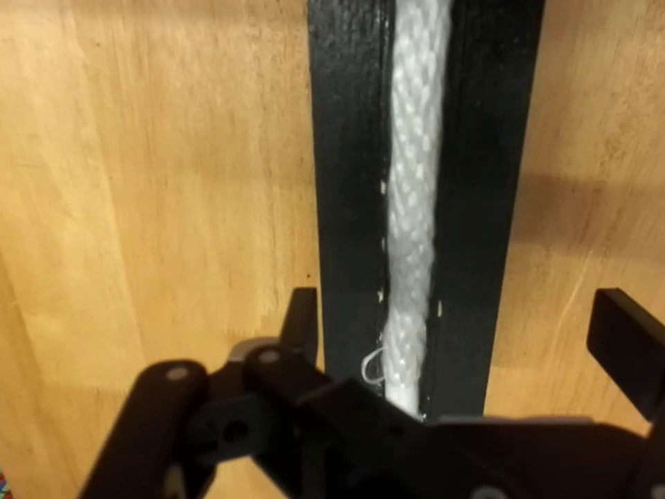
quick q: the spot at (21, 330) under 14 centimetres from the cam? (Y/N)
N.

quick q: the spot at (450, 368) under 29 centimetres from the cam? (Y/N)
Y.

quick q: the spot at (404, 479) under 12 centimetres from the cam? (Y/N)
Y.

